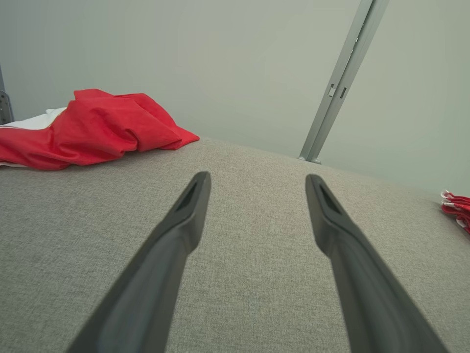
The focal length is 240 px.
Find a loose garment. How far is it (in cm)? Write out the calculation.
Position in the image: (84, 127)
Opposite edges: (68, 103), (77, 165)
Apparent size = √((77 - 68)² + (165 - 103)²) = 63 px
Real size ≈ 7.8 cm
Distance from the camera = focal length × real size / apparent size = 240 × 7.8 / 63 = 29.7 cm
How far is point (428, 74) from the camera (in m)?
0.680
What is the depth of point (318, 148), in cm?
80.2
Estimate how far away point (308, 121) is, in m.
0.734
